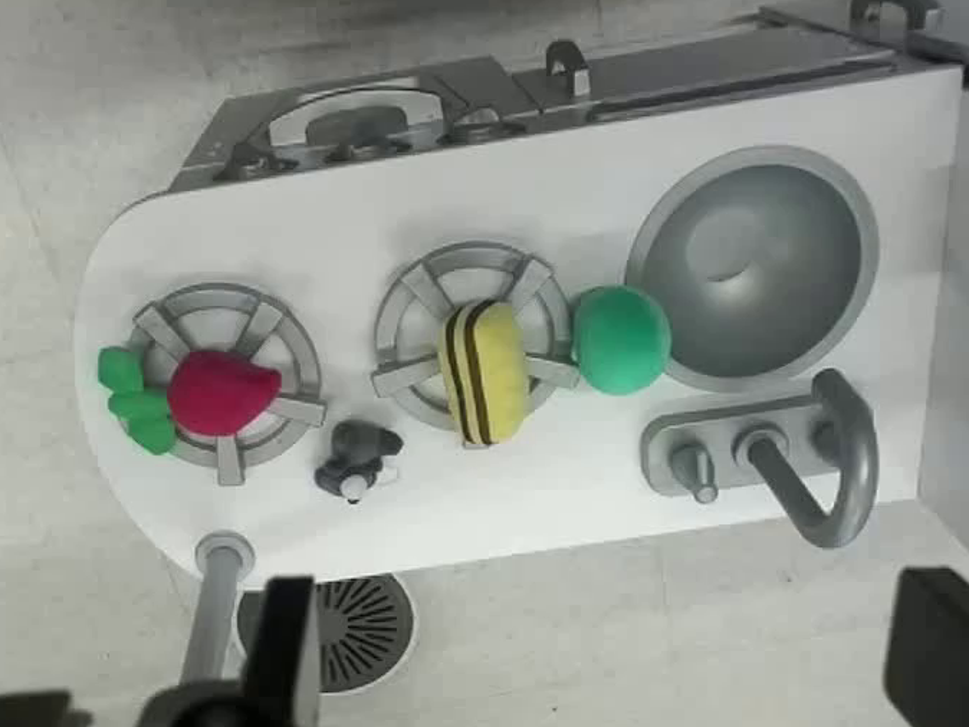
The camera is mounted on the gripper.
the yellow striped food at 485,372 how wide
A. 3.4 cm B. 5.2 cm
B
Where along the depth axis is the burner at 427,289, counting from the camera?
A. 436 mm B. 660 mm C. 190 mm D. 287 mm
B
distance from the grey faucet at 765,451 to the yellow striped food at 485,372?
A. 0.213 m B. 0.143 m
A
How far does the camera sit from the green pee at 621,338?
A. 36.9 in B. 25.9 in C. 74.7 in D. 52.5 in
B
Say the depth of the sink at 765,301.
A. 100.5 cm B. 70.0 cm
B
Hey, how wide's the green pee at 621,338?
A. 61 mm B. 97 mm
A
